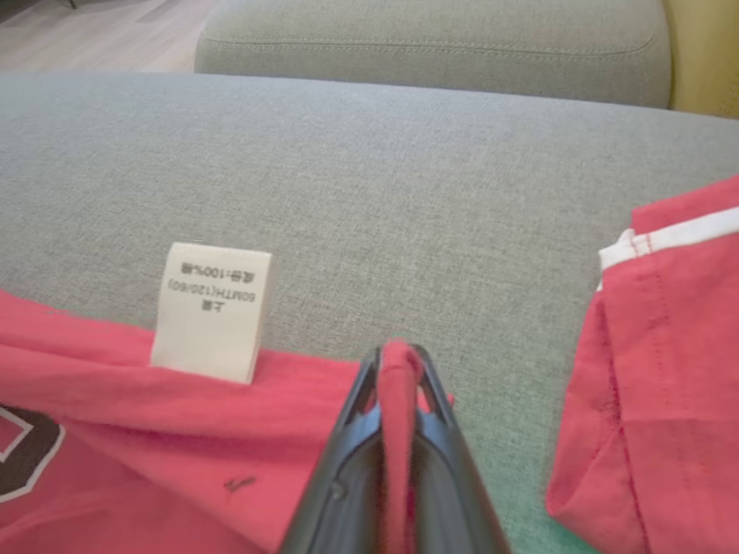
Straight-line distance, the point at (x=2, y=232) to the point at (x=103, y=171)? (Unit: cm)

6.4

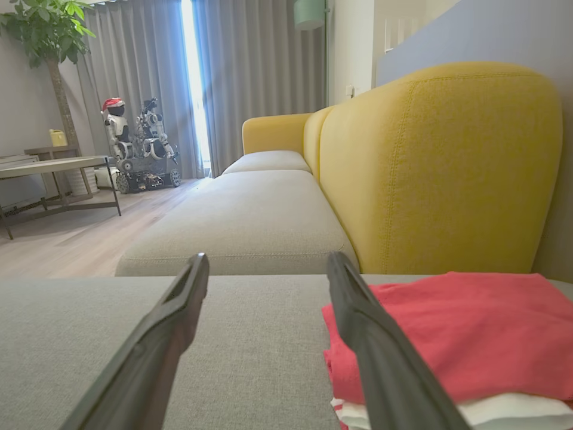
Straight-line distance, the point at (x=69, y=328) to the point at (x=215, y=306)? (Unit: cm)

17.3

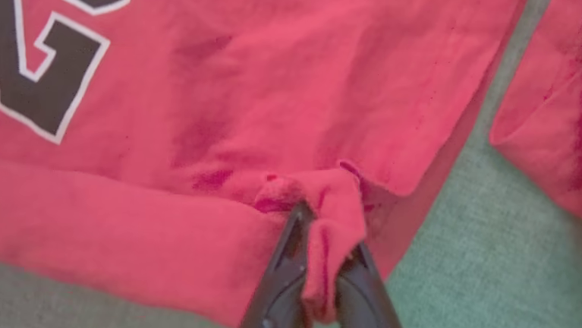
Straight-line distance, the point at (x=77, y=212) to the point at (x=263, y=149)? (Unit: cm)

6.1

